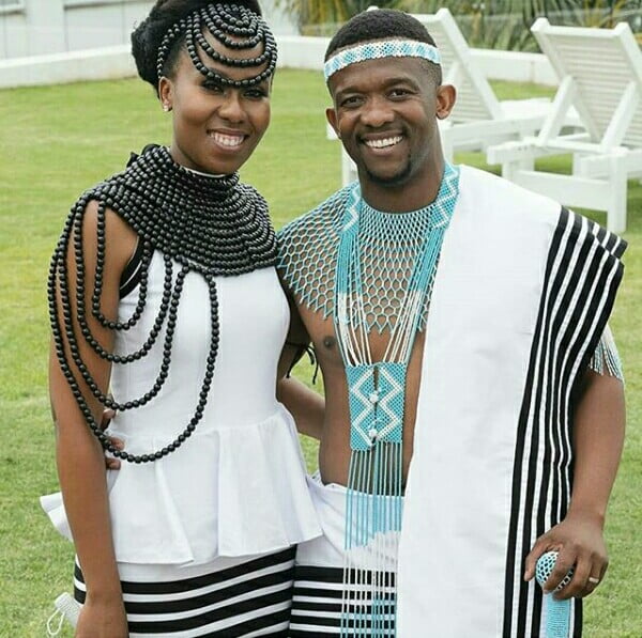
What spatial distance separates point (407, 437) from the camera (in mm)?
3201

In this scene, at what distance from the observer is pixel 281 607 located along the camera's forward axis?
331cm

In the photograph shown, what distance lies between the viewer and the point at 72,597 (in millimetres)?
3275

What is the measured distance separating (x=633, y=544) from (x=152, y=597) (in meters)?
2.79

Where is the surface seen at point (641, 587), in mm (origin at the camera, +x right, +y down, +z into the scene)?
(1093, 916, 5164)

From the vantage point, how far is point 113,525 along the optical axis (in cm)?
314

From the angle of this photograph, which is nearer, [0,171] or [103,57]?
[0,171]

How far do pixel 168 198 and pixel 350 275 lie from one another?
0.45 m

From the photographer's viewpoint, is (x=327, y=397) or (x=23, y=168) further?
(x=23, y=168)

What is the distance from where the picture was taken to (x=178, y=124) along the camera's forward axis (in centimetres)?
323

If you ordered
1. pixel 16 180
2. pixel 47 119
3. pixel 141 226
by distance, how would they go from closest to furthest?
pixel 141 226 → pixel 16 180 → pixel 47 119

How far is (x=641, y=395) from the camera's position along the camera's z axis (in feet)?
23.1

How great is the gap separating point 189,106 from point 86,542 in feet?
3.06

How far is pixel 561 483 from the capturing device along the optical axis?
309 cm

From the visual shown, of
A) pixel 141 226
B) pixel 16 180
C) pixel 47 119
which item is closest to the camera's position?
pixel 141 226

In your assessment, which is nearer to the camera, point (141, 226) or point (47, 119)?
point (141, 226)

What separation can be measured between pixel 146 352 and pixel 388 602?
743 mm

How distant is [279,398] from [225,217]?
53 centimetres

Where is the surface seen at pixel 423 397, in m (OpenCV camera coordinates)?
(0.21, 0.16, 3.10)

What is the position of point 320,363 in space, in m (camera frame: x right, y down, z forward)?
(0.00, 0.10, 3.38)

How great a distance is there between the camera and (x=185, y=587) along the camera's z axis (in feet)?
10.4

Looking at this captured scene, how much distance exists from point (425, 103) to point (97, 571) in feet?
3.93

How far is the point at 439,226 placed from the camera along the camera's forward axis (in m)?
3.24
